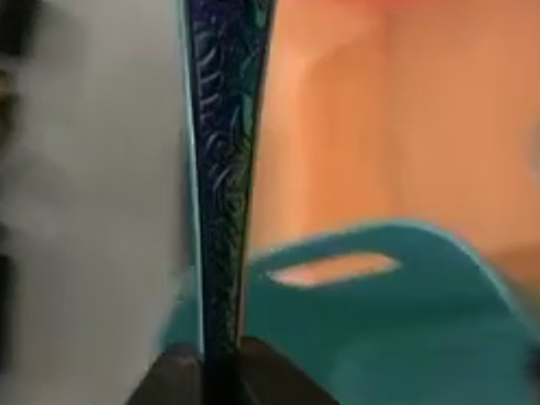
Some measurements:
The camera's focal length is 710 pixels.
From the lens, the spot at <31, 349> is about 2.54 meters away.
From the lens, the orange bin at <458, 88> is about 0.40 meters away.
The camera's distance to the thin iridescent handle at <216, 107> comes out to 0.09 meters.
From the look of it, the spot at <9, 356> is 2.66 meters from the camera.
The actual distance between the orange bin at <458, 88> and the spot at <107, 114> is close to 2.23 meters.
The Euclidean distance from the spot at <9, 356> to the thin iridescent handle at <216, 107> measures 2.83 meters.
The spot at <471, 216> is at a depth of 0.38 meters.
